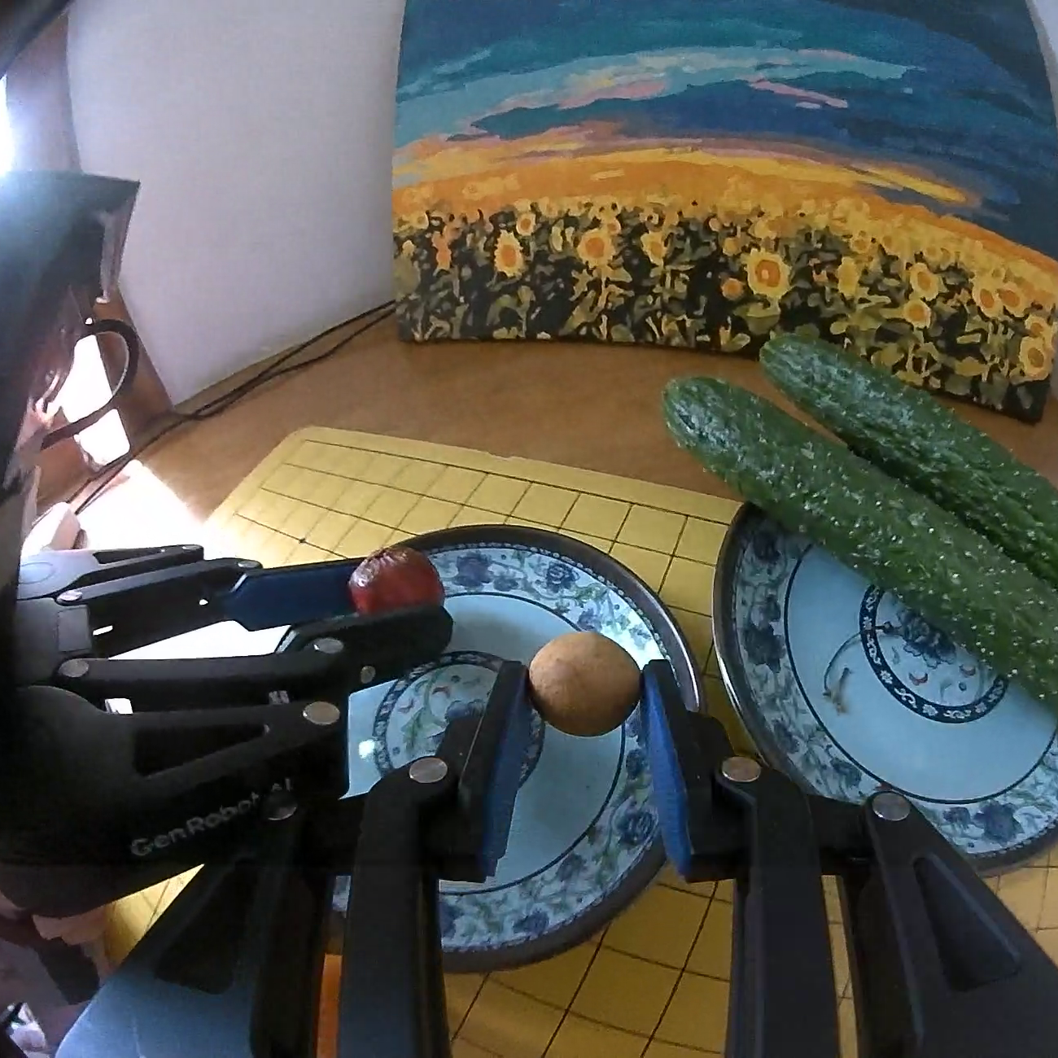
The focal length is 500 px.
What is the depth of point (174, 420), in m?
0.35
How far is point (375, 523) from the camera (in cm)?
21.5
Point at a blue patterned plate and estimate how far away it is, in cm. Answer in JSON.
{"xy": [851, 692], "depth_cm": 13.7}
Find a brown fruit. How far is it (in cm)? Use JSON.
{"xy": [584, 681], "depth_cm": 10.5}
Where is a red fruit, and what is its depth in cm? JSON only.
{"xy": [399, 578], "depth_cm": 14.2}
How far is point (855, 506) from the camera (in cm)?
13.3
